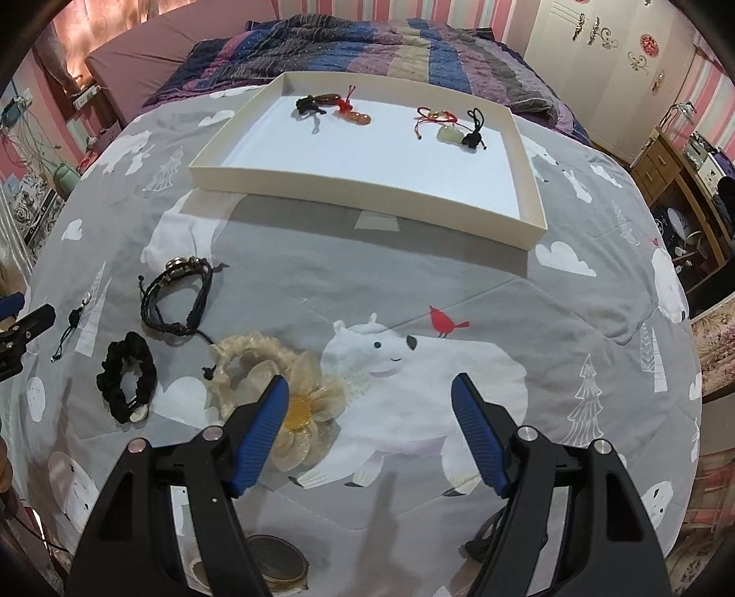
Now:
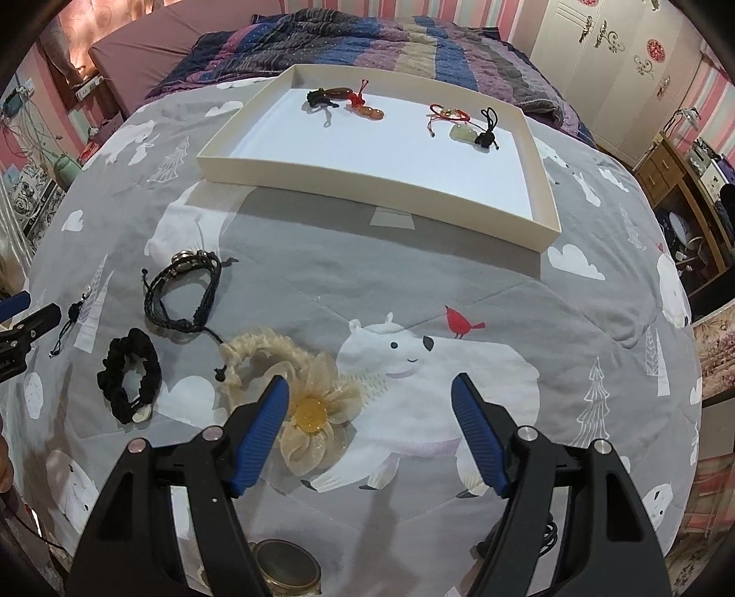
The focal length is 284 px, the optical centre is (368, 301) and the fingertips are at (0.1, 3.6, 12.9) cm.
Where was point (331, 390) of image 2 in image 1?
[315, 389]
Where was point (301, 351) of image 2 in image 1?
[287, 351]
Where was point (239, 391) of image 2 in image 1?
[228, 390]
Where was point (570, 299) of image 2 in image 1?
[559, 297]
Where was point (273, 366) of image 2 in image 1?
[256, 365]
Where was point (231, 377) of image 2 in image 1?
[220, 376]
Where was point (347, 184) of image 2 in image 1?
[334, 190]
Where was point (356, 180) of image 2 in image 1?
[343, 185]
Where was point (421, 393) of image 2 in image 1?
[406, 392]
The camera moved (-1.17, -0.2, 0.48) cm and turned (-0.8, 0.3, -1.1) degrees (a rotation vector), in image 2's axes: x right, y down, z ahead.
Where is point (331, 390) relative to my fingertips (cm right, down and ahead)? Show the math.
In image 1: (315, 389)
Lens distortion: too large to triangulate
Depth by eye ≈ 15.4 cm
Right of the camera ≈ -2.1 cm
Down from the camera ≈ 5.0 cm
From the fingertips = (right, down, depth) − fingertips = (-2.1, 5.0, 15.4) − (0.1, 3.6, 12.9) = (-2.2, 1.4, 2.5) cm
If I closed now, would that point be between the fingertips? no
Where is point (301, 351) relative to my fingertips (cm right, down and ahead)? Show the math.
In image 1: (287, 351)
Lens distortion: too large to triangulate
Depth by eye ≈ 16.7 cm
Right of the camera ≈ -4.1 cm
Down from the camera ≈ 3.0 cm
From the fingertips = (right, down, depth) − fingertips = (-4.1, 3.0, 16.7) − (0.1, 3.6, 12.9) = (-4.2, -0.6, 3.8) cm
If I closed now, would that point be between the fingertips? no
